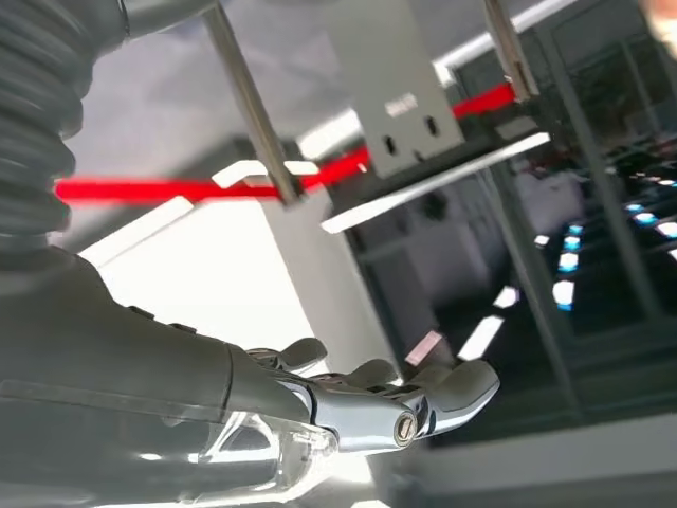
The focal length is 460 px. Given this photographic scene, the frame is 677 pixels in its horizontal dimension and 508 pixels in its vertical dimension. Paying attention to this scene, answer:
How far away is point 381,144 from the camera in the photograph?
3.359ft

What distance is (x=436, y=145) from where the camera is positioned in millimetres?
967

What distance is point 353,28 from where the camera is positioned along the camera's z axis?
3.523 ft

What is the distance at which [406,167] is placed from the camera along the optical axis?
98.9cm
